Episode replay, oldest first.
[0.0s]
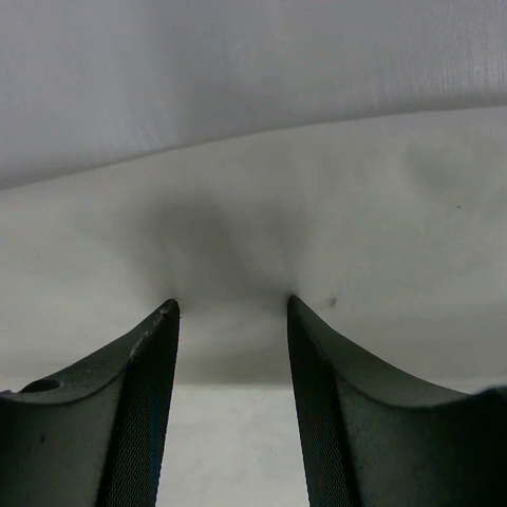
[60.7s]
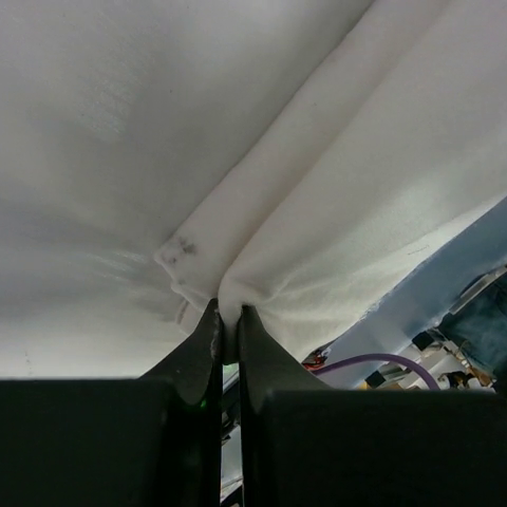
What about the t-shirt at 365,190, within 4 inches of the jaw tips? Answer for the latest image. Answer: yes
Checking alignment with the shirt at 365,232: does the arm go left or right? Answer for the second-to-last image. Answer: right
